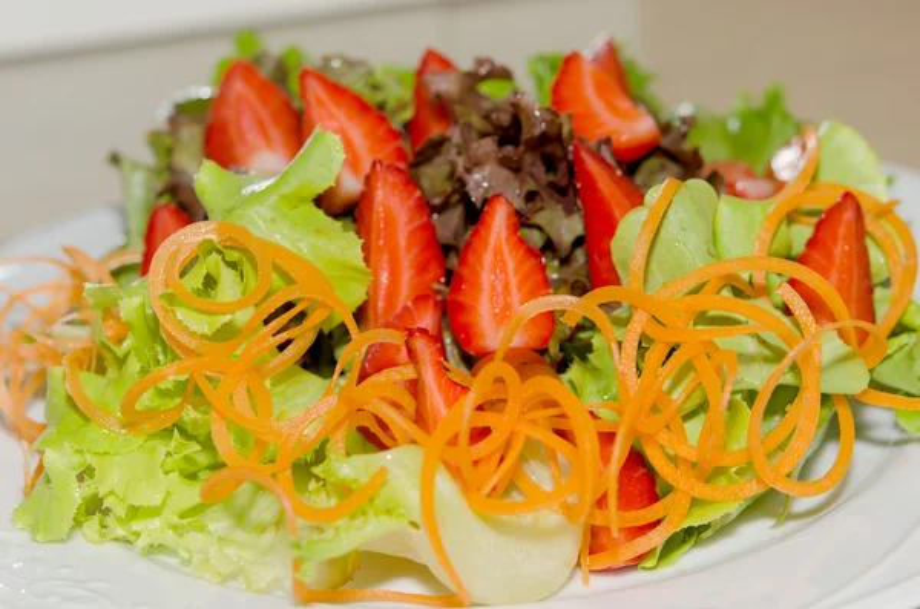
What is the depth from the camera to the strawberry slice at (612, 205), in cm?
38.9
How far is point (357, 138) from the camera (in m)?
0.416
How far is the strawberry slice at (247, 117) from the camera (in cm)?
44.0
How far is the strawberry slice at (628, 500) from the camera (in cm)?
35.4
